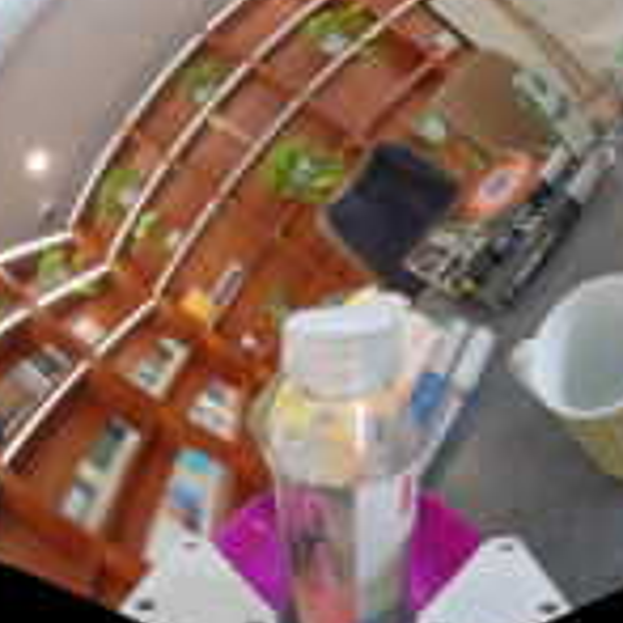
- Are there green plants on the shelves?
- Yes, several green plants sit on the shelves.
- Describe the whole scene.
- A clear plastic bottle with a whitish cap is held in front of the camera, between magenta gripper fingers. Beside it is a grey table with books, markers and a mug, with chairs nearby. Behind them, a large reddish-brown shelving unit holds plants and books, and the whole view is tilted.
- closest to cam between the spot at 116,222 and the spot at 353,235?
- The spot at 353,235.
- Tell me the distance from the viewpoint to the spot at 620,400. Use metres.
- 0.16 m.
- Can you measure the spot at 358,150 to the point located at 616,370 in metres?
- 2.20 m.
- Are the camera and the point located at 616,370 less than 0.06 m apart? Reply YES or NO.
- NO.
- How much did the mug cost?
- Can't tell from the photo.
